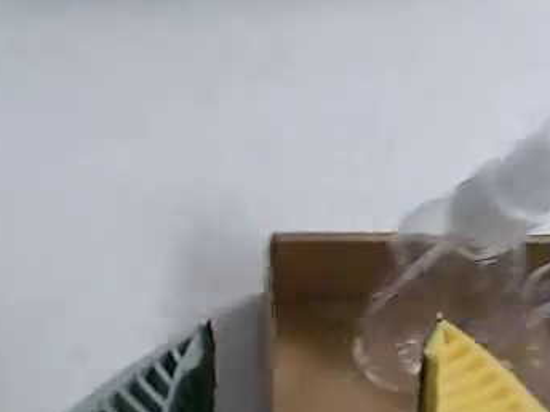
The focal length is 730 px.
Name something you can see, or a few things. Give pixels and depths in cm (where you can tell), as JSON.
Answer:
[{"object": "topped bottle", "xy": [478, 240]}, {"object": "box wall", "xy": [286, 288], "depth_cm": 26.6}]

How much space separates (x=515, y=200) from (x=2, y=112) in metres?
0.21

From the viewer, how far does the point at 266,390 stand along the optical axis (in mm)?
259

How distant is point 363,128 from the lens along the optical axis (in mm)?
314

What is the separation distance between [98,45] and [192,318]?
0.13 meters

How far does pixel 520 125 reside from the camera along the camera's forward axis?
1.073 ft

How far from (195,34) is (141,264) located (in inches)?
4.35

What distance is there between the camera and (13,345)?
25.8cm

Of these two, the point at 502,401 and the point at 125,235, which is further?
the point at 125,235

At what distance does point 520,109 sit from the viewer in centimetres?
33.1

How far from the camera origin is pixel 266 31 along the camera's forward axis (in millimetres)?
328

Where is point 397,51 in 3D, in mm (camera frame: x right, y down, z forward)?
(56, -71, 334)

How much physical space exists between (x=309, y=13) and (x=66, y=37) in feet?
0.36

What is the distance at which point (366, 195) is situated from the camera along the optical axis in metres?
0.30

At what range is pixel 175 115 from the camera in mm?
304

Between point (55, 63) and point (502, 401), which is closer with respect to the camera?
point (502, 401)

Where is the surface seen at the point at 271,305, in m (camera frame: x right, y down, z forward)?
(-0.001, 0.034, 0.247)
